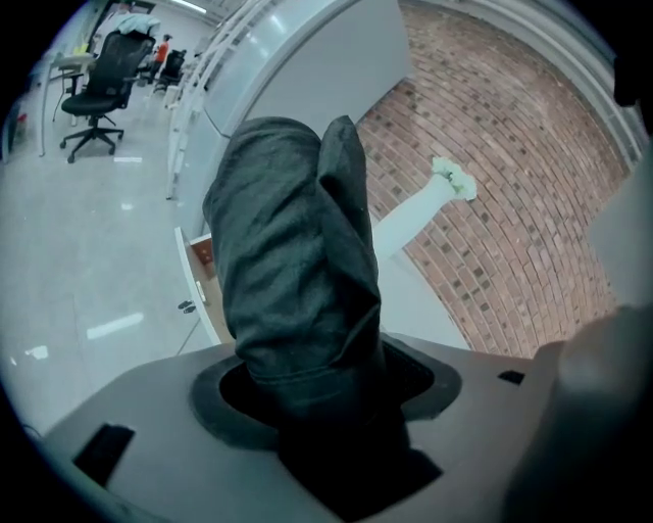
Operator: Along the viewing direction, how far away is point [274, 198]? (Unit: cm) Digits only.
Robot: 7.1
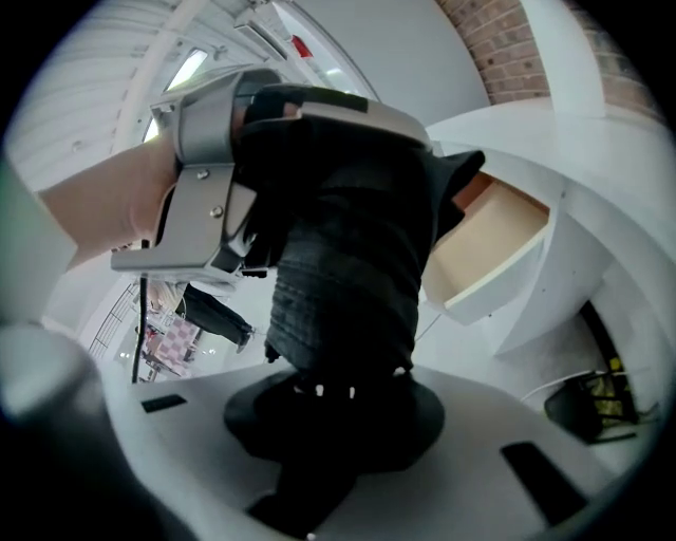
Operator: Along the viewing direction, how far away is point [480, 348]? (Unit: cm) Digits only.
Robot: 49.0
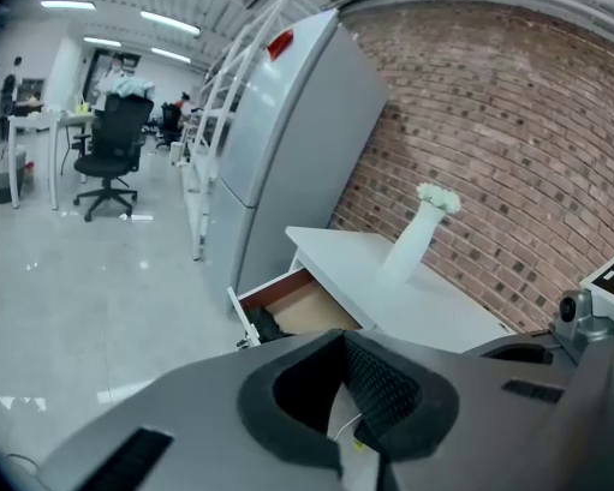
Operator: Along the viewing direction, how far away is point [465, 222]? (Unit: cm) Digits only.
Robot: 60.5
